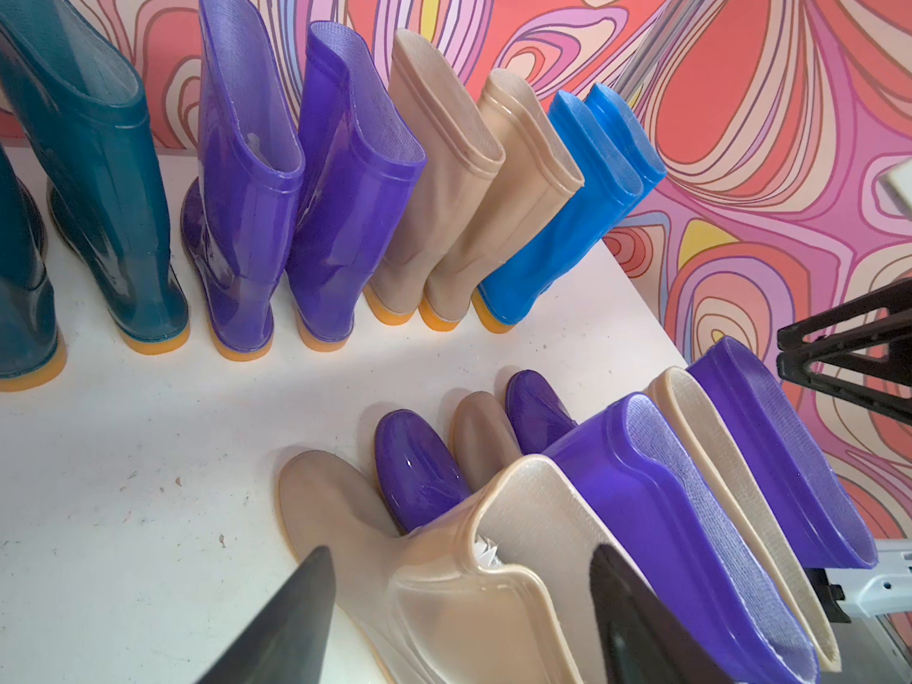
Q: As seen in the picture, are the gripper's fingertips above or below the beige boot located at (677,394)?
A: below
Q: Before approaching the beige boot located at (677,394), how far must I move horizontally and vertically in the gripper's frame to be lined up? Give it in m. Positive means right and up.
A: (0.149, -0.068)
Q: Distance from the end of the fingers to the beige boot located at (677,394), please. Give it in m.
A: 0.236
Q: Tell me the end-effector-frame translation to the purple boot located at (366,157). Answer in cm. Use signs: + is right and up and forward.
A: (-6.4, 7.0, 23.0)
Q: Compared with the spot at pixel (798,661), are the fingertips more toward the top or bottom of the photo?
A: top
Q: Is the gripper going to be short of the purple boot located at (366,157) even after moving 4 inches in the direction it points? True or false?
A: true
